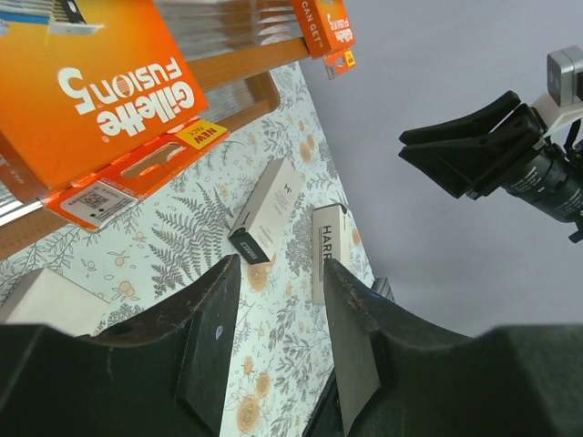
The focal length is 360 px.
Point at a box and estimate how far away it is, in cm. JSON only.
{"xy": [256, 236], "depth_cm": 44.7}
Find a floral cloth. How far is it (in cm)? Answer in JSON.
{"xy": [155, 250], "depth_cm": 36.3}
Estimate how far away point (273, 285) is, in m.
0.516
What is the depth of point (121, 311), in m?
0.322
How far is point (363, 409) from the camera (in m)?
0.072
